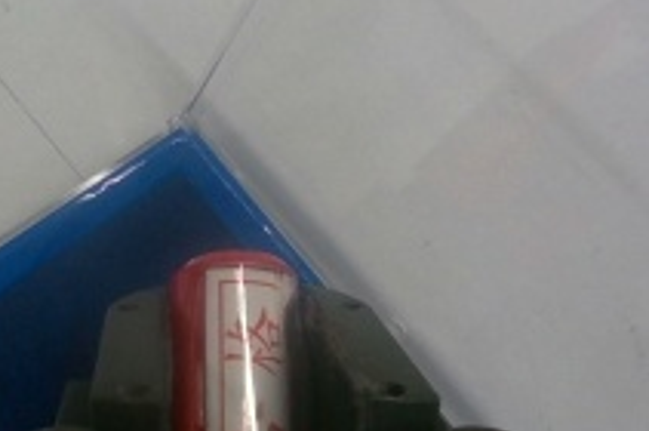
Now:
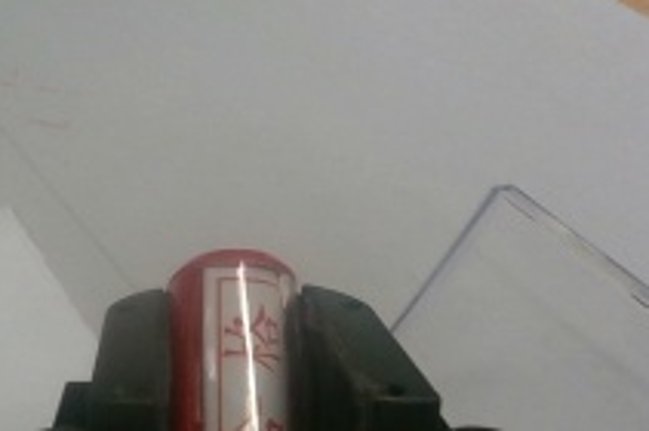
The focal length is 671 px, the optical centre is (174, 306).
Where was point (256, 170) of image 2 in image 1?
out of view
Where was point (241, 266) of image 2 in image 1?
moved
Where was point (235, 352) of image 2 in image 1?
moved
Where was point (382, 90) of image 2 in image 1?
out of view
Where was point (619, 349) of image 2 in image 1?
[544, 75]
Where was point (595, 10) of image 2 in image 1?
out of view
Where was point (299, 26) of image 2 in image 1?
out of view
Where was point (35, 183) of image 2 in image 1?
out of view
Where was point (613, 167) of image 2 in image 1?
out of view
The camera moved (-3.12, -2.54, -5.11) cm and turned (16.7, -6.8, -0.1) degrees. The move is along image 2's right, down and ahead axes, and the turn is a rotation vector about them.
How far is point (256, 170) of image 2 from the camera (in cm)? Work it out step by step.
In image 1: out of view, so can't triangulate
Depth by eye ≈ 28.6 cm
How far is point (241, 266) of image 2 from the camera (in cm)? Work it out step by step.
In image 1: it moved, so can't triangulate
Depth by eye ≈ 9.8 cm
